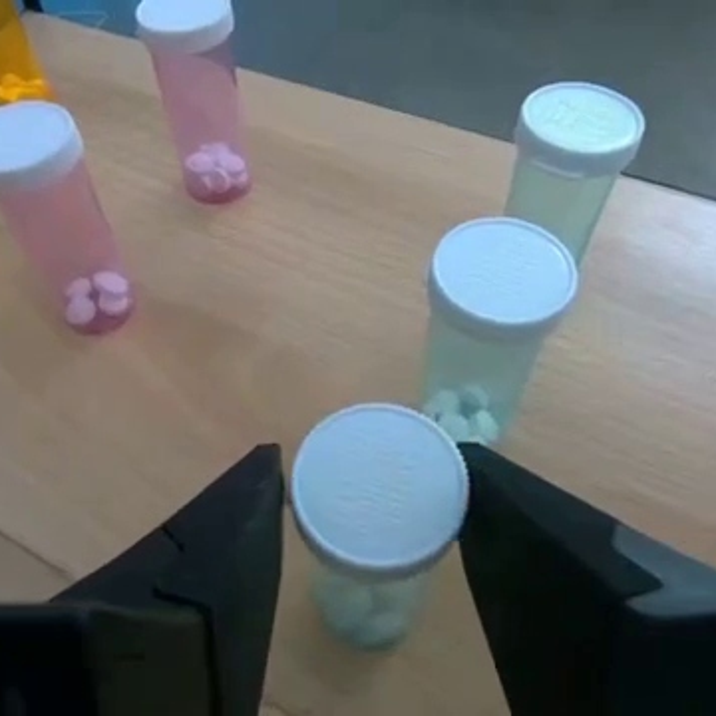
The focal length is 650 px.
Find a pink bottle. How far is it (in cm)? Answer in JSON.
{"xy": [18, 148], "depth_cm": 14.2}
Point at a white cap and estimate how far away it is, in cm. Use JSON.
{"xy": [376, 474], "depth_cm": 9.2}
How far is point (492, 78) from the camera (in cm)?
192.9
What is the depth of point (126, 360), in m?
0.18
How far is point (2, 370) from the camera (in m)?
0.18
